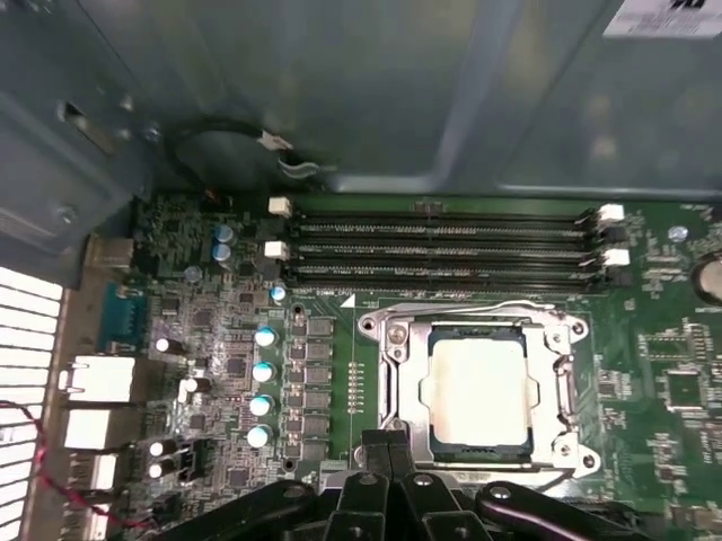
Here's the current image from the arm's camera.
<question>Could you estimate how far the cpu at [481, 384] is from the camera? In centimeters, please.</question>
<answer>around 19cm</answer>
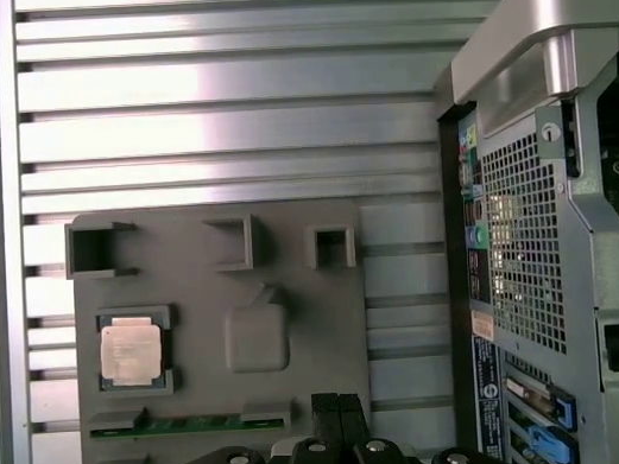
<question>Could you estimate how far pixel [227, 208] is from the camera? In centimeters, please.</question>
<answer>around 36cm</answer>
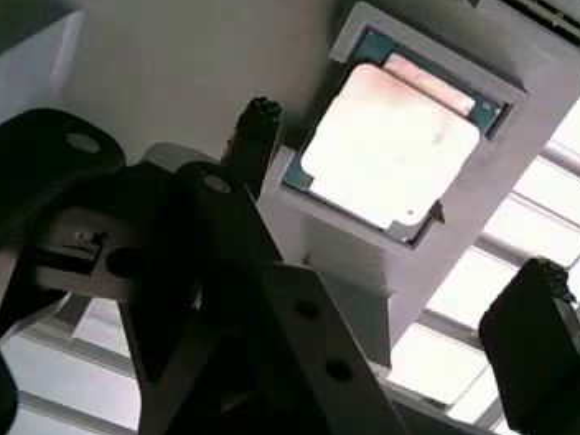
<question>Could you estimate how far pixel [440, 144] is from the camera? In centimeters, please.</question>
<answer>around 19cm</answer>
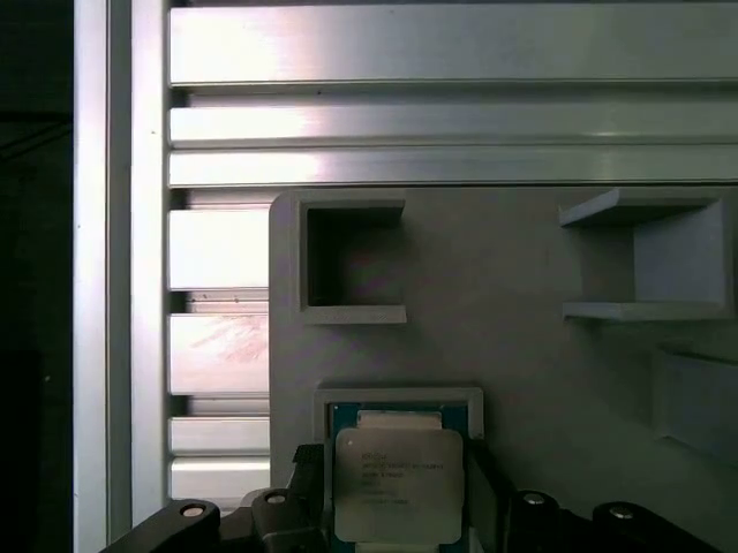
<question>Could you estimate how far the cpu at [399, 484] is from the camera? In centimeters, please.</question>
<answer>around 15cm</answer>
